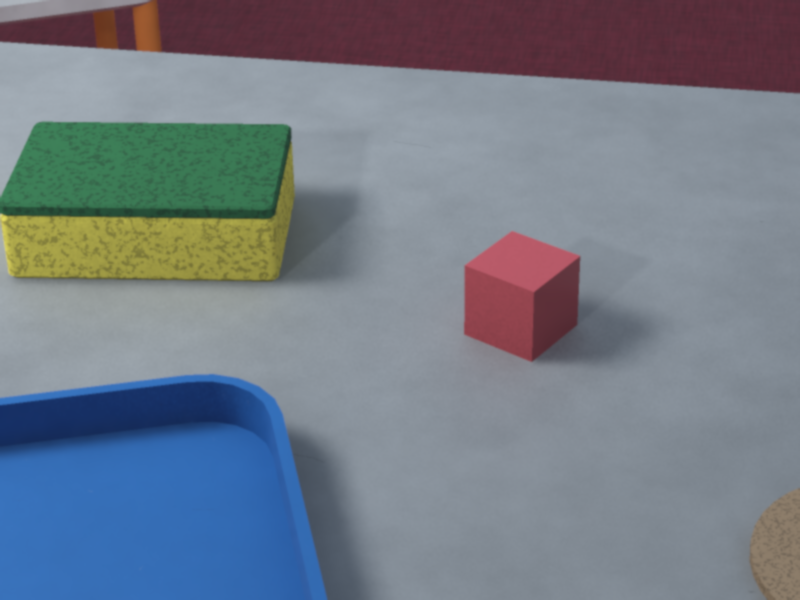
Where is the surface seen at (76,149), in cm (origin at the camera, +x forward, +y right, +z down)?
(79.9, -14.0, -6.5)

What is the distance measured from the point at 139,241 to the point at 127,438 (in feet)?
0.37

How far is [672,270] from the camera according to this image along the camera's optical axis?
2.554 ft

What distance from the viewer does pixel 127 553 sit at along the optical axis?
0.63 metres

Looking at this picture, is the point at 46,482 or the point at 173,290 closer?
the point at 46,482

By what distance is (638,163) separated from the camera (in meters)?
0.86

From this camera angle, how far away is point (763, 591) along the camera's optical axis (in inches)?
23.95

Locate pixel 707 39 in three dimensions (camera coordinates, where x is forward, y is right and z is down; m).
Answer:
(2.983, 0.496, -0.420)

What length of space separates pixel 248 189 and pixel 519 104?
0.635 ft

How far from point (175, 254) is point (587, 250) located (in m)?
0.17

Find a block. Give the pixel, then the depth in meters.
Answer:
(521,295), 0.710 meters

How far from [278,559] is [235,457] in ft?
0.19

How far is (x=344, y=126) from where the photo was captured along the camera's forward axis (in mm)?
892

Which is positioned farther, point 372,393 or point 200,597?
point 372,393

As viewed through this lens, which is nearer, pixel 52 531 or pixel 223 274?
pixel 52 531

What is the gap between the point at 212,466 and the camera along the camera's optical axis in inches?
26.22

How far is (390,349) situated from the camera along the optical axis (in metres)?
0.73

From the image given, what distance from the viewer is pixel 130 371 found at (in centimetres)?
72.2
